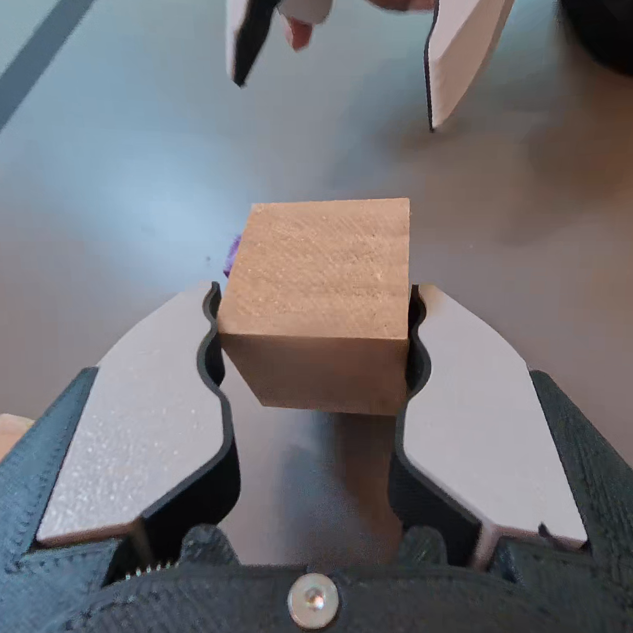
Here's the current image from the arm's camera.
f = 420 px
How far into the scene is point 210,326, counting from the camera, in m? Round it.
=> Approximately 0.10 meters
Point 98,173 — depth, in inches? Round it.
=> Approximately 11 inches
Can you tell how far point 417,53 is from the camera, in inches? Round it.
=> Approximately 10 inches
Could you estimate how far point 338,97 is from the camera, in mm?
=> Approximately 247 millimeters
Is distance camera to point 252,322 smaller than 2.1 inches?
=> Nope
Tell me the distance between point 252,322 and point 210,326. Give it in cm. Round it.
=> Approximately 1 centimeter
